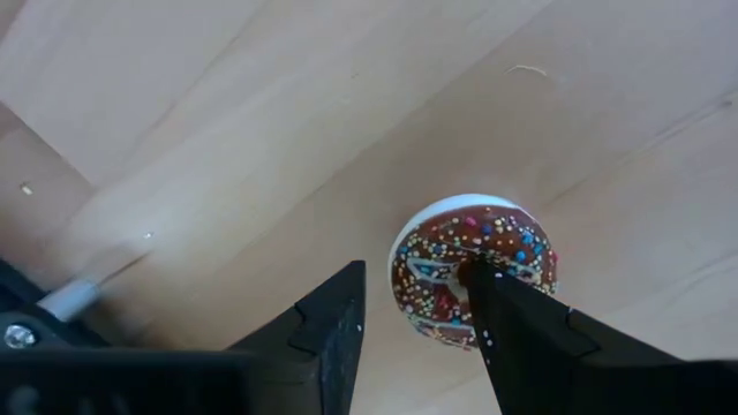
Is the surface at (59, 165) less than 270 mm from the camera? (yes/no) Yes
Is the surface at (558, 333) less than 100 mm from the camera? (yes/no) Yes
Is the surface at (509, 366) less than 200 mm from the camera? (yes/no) Yes
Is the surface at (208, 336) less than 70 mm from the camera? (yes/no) No
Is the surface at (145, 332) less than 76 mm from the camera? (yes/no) No
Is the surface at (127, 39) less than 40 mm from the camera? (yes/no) No
